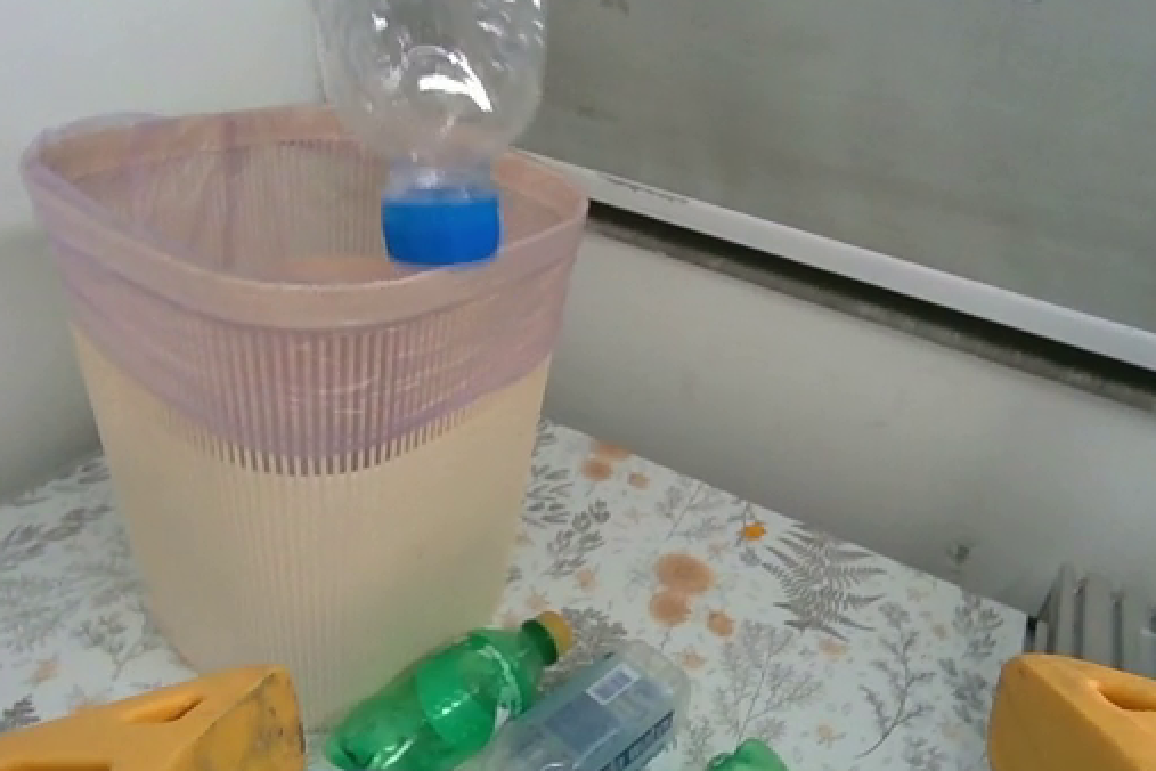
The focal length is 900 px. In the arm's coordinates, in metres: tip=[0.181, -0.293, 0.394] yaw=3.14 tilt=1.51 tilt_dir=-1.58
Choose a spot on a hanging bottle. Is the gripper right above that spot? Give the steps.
Hanging bottle: pixel (420, 30)
Spot straight below the gripper: below the picture
Offset right in the picture ≈ -0.054 m
Offset up in the picture ≈ 0.152 m
Picture right, in the arm's axes = (cos(yaw), sin(yaw)) = (cos(3.14), sin(3.14)) = (-1.000, 0.002)
Picture up, in the arm's axes = (-sin(yaw), cos(yaw)) = (-0.002, -1.000)
Move = offset right · picture right + offset up · picture up = -0.054 · (-1.000, 0.002) + 0.152 · (-0.002, -1.000) = (0.054, -0.152) m
Target = tip + move = (0.181, -0.293) + (0.054, -0.152) = (0.235, -0.445) m
Length of the move = √(0.054² + (-0.152)²) = 0.161 m
Lined up (within 0.02 m)? 0.161 ≥ 0.02, so no
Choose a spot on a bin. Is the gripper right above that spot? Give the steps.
Bin: pixel (283, 443)
Spot straight below the gripper: below the picture
Offset right in the picture ≈ -0.141 m
Offset up in the picture ≈ 0.278 m
Picture right, in the arm's axes = (cos(yaw), sin(yaw)) = (cos(3.14), sin(3.14)) = (-1.000, 0.002)
Picture up, in the arm's axes = (-sin(yaw), cos(yaw)) = (-0.002, -1.000)
Move = offset right · picture right + offset up · picture up = -0.141 · (-1.000, 0.002) + 0.278 · (-0.002, -1.000) = (0.140, -0.278) m
Target = tip + move = (0.181, -0.293) + (0.140, -0.278) = (0.321, -0.571) m
Length of the move = √(0.140² + (-0.278)²) = 0.311 m
Lined up (within 0.02 m)? 0.311 ≥ 0.02, so no
